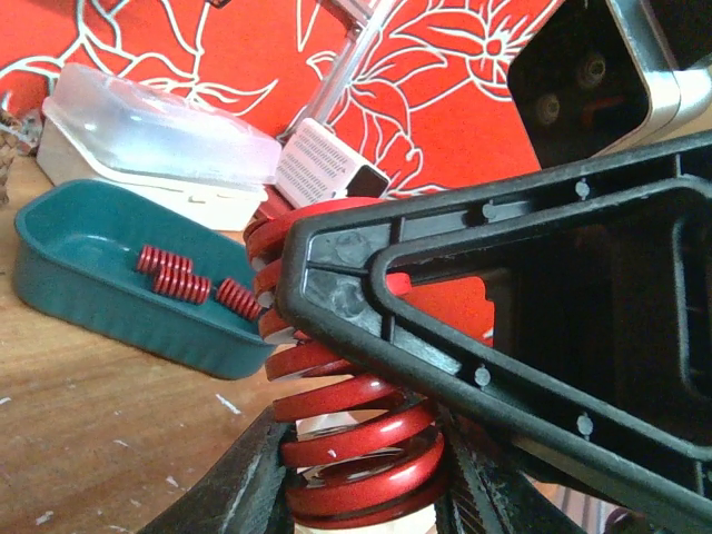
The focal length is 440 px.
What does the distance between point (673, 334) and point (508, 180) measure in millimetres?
34

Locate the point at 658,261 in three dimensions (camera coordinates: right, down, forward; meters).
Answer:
(0.047, -0.002, 0.068)

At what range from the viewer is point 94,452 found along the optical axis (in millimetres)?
281

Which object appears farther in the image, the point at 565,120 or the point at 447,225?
the point at 565,120

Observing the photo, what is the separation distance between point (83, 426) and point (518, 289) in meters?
0.310

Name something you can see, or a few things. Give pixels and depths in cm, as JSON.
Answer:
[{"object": "teal tray", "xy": [67, 238], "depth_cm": 42.5}, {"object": "spring", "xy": [356, 446], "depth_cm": 7.6}]

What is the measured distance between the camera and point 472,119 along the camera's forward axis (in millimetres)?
736

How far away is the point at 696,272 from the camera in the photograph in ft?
0.217

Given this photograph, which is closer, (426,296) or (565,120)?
(565,120)

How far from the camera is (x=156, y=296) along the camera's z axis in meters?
0.341

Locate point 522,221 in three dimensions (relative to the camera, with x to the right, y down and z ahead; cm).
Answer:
(2.4, -0.8, 6.5)

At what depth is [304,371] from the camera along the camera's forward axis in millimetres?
76

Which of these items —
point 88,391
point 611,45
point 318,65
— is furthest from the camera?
point 318,65

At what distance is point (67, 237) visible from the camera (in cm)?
42.5

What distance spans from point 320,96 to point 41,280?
65.3cm

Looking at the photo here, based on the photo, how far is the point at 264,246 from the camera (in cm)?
7.4

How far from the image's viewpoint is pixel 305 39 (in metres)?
0.755

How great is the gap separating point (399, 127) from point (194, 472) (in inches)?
26.36
